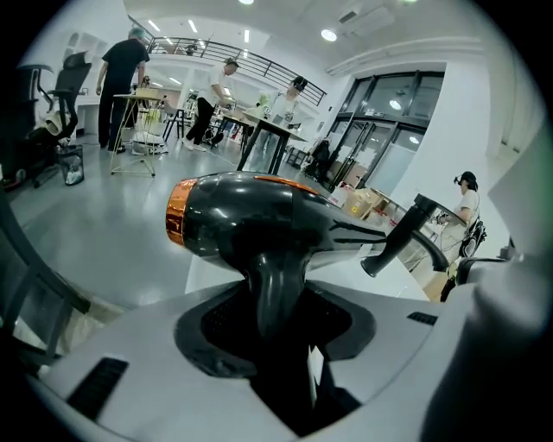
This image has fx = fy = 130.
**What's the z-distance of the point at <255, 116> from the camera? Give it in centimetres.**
~104.4 centimetres.

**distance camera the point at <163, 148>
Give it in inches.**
~53.5 inches.

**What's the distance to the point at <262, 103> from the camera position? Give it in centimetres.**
~100.8 centimetres.

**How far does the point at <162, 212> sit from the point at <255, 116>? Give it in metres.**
~1.135 metres.

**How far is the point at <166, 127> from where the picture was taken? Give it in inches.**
~72.5 inches.

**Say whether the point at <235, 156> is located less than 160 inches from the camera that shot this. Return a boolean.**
True

